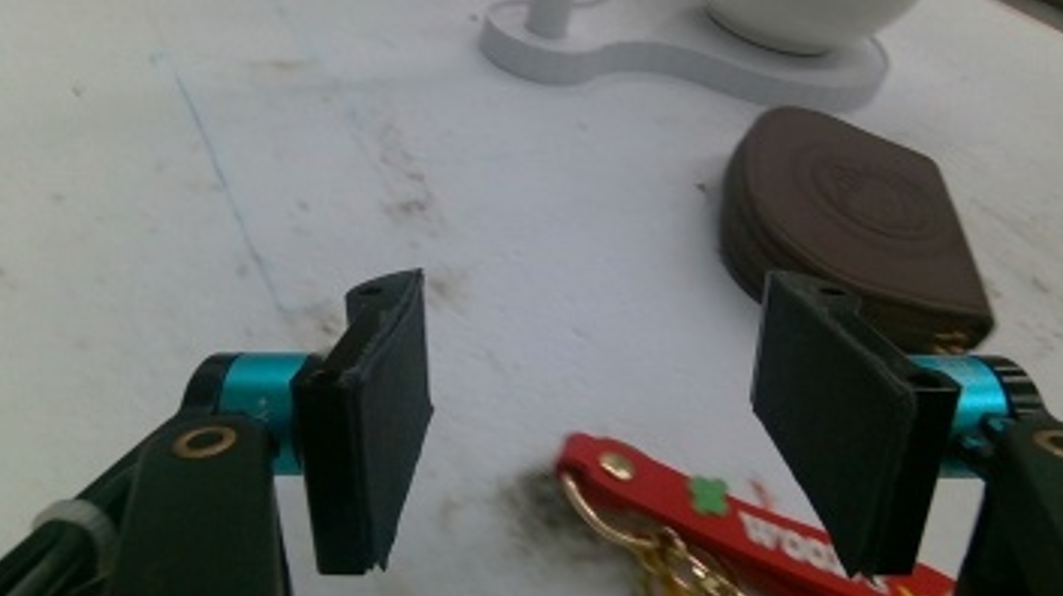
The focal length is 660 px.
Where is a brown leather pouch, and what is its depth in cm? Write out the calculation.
Location: (847, 224)
Opposite edges: (724, 184), (978, 270)
Apparent span = √((978 − 724)² + (270 − 184)²) = 268 px
Real span ≈ 8.8 cm
Distance from the camera = focal length × real span / apparent span = 660 × 8.8 / 268 = 21.7 cm
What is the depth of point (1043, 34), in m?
0.548
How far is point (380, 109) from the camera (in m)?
0.257
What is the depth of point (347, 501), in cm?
7.6
